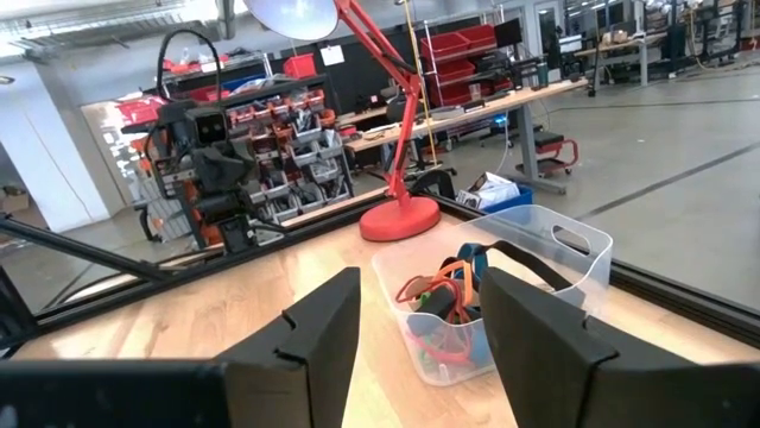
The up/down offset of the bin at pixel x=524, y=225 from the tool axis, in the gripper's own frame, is 11.5 centimeters down.
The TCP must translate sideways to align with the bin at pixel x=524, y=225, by 15.9 centimeters to the right.
